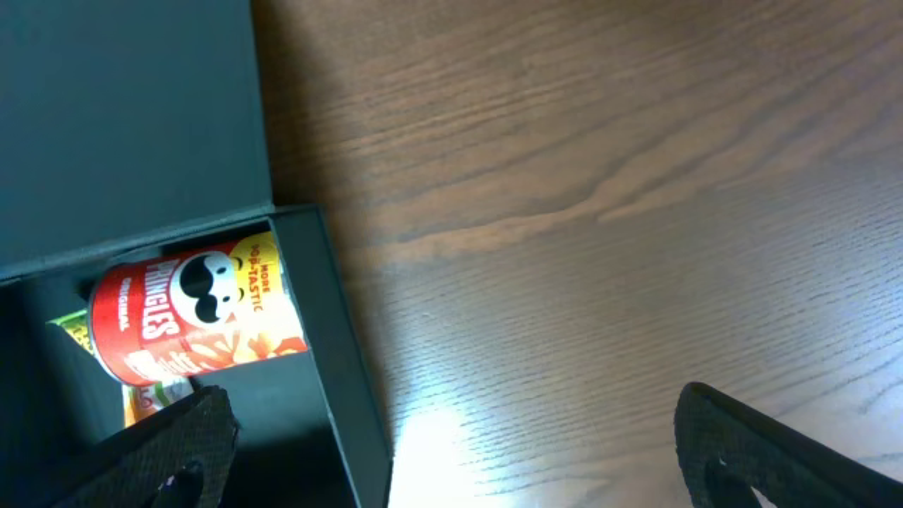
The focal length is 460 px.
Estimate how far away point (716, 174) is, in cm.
28.6
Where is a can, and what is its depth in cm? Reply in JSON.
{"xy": [192, 315], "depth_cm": 21.7}
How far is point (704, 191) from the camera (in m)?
0.29
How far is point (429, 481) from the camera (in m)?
0.31
